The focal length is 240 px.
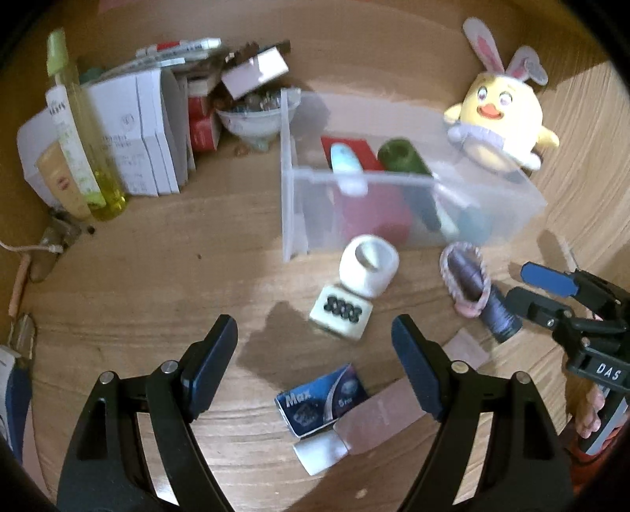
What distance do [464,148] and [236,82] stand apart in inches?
12.20

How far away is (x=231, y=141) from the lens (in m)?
0.278

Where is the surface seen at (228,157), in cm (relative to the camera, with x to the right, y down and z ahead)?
(-10.3, -11.5, 25.9)

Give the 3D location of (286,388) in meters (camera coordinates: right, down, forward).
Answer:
(-0.016, 0.079, 0.126)

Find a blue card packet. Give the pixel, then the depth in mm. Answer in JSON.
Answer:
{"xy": [319, 398], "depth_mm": 117}

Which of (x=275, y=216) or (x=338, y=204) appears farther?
(x=275, y=216)

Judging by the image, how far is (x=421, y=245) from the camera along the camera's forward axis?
0.196 m

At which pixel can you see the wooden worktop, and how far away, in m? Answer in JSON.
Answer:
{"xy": [138, 284], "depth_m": 0.154}

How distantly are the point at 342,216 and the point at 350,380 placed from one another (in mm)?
100

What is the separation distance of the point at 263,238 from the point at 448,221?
0.490ft

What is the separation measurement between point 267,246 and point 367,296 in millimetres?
84

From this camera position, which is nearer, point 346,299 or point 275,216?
point 346,299

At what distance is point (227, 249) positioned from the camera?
0.596 feet

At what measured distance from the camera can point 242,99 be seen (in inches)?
8.93

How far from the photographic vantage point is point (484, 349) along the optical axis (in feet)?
0.475

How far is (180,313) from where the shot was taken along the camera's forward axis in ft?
0.479

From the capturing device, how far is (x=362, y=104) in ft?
0.742

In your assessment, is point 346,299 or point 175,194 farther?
point 175,194

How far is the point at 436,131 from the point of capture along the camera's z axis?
257 mm
